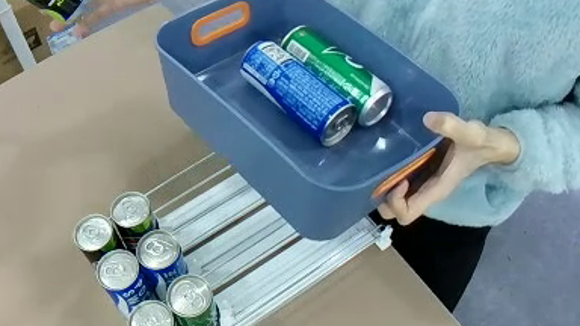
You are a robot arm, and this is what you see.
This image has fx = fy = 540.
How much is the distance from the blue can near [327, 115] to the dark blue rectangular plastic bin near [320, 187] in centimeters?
10.5 centimeters
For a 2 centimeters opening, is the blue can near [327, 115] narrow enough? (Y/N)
N
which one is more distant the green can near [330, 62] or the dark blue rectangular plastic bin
the green can
